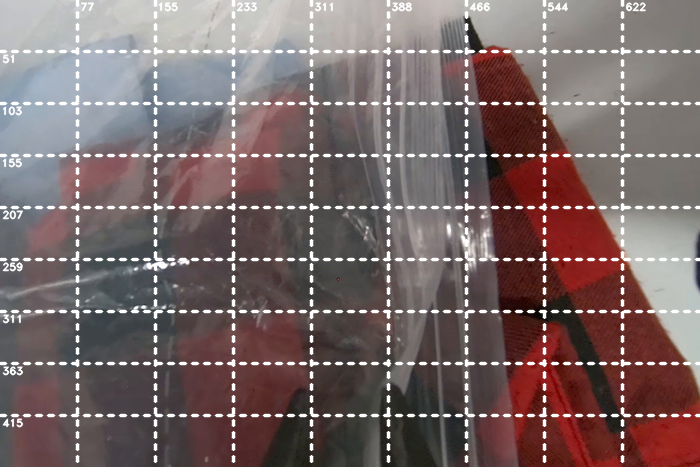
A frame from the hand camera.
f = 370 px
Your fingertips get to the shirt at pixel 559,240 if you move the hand 7.0 centimetres to the right, 2.1 centimetres up and 3.8 centimetres forward.
